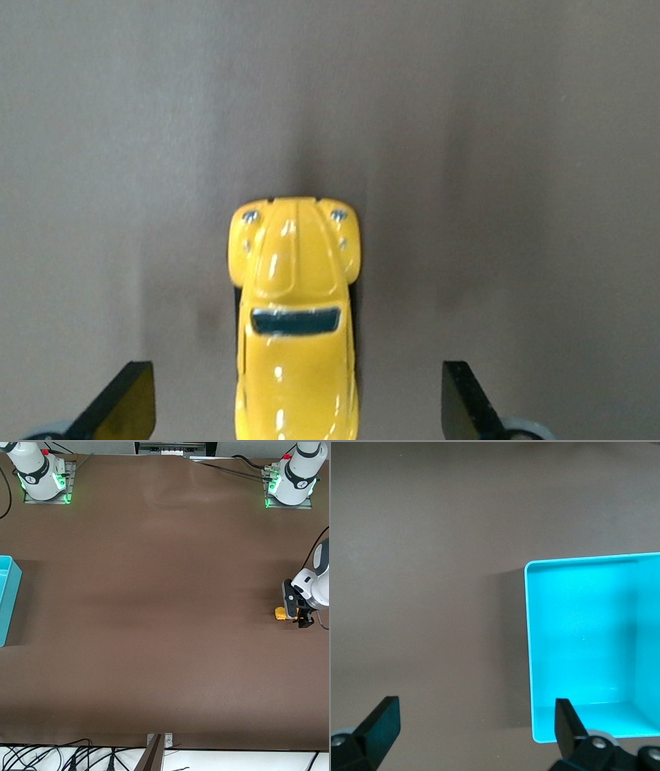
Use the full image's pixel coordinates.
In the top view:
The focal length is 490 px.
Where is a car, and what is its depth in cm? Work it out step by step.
Location: (296, 332)
Edge pixels: (236, 338), (354, 338)
Size in pixels = 354 - 236 = 118 px
Actual size ≈ 4.1 cm
Distance = focal length * actual size / size in pixels = 490 * 4.1 / 118 = 17.0 cm
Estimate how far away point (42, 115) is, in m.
0.176
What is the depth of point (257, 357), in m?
0.161
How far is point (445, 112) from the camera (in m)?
0.189
